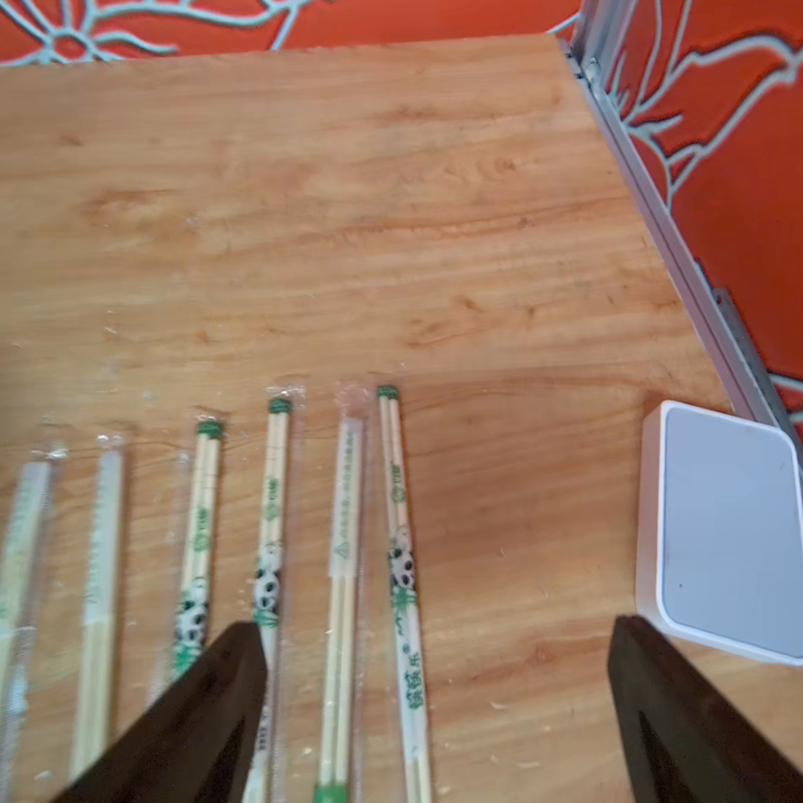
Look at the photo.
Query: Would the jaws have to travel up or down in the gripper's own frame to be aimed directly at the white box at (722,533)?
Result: down
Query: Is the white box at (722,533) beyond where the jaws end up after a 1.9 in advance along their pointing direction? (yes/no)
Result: yes
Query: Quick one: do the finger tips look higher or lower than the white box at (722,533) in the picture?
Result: lower
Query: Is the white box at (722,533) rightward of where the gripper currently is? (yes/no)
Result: yes
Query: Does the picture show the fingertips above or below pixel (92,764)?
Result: above
